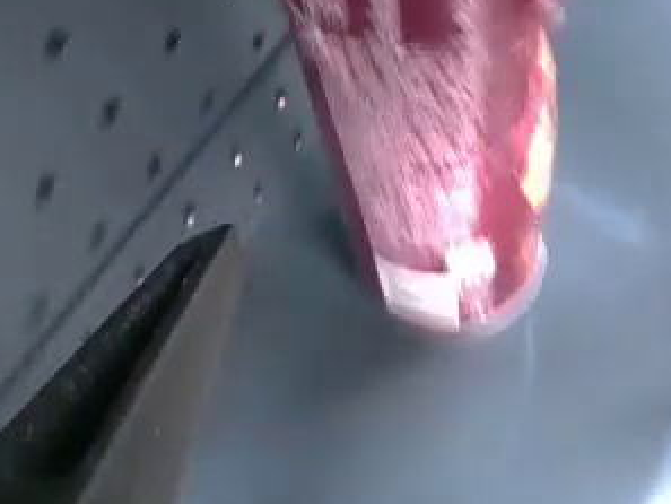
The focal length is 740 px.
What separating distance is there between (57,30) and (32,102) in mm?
15

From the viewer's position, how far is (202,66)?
0.203 meters

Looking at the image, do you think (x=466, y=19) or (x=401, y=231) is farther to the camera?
(x=401, y=231)

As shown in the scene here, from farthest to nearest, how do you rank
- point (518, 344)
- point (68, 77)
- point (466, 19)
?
point (518, 344) > point (68, 77) > point (466, 19)

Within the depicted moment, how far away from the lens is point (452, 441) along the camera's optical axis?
23.2cm

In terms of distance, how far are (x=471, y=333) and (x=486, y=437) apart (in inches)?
1.41

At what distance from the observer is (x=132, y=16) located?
17.5cm

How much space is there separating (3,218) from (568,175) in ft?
0.609

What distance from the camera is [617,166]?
0.267 metres

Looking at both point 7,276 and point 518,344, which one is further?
point 518,344

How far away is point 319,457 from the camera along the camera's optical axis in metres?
0.237

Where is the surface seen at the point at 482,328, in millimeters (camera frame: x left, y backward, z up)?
(-50, -247, -26)

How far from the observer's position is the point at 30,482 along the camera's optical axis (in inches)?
3.23

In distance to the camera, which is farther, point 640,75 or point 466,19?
point 640,75

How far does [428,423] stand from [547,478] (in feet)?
0.137

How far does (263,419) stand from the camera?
0.246 m

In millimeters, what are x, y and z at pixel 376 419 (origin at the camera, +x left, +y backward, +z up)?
(-14, -240, -54)

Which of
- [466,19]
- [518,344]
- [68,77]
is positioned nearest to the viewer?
[466,19]

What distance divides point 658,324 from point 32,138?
0.190m

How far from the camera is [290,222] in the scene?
0.906 feet

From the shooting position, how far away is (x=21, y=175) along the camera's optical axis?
16.7 centimetres

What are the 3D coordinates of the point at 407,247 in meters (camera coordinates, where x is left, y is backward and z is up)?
(-0.020, -0.196, 0.001)

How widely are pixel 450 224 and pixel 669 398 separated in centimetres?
10.7
